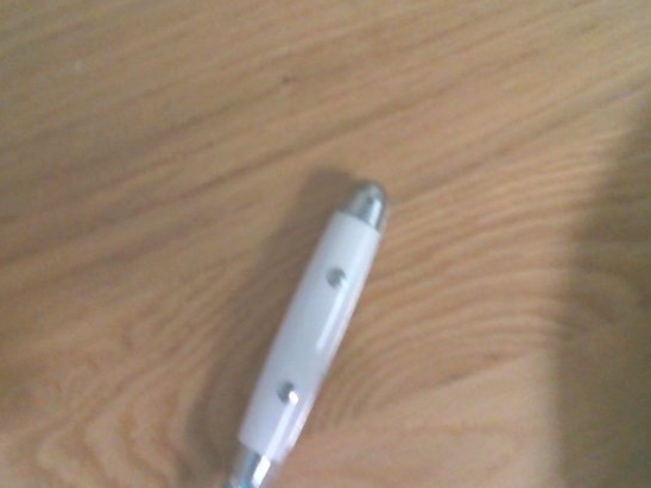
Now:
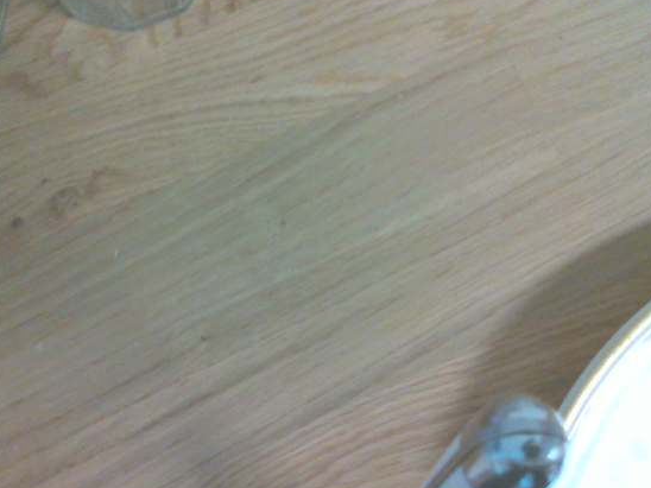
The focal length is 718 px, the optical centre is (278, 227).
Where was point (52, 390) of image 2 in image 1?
[92, 126]
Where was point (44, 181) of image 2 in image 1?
out of view
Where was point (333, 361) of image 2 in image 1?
[446, 125]
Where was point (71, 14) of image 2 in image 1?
out of view
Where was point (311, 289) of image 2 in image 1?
[428, 34]
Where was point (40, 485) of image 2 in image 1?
[69, 241]
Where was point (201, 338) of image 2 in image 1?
[285, 82]
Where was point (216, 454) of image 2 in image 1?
[294, 223]
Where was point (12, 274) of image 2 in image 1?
out of view
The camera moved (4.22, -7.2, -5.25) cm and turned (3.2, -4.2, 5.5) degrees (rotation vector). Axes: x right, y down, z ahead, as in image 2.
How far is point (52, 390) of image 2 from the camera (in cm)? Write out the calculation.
In image 1: (92, 126)
Lens distortion: small
With the camera's turn undone = (92, 126) rotated by (-3.2, 4.2, -5.5) degrees = (141, 183)
Parallax in y = 183 - 390 = -207 px
Pixels from centre = 183 - 227 = -44 px
Depth = (focal length · move down - pixels from centre · move ahead) / parallax = (718 · (-7.2) - (-44) · (-5.25)) / (-207) = (-5169.6 - 231) / (-207) = -5400.6 / (-207) = 26.1 cm
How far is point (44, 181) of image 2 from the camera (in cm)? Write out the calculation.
In image 1: out of view, so can't triangulate
Depth ≈ 27.2 cm
